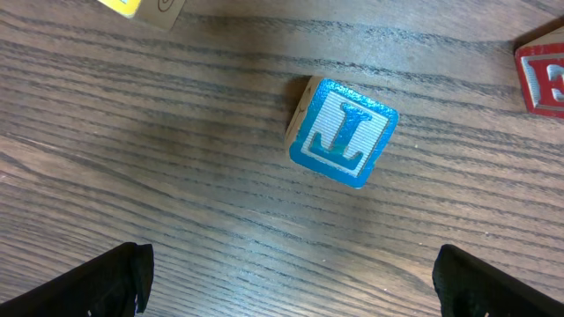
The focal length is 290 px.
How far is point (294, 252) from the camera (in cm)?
14.2
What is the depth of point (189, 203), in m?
0.134
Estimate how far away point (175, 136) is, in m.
0.125
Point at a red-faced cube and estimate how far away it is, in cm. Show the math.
Position in the image: (542, 79)
Edge pixels: (539, 38), (539, 114)
Apparent size = 114 − 38 = 76 px
True size ≈ 3.0 cm
Depth = focal length × true size / apparent size = 290 × 3.0 / 76 = 11.4 cm
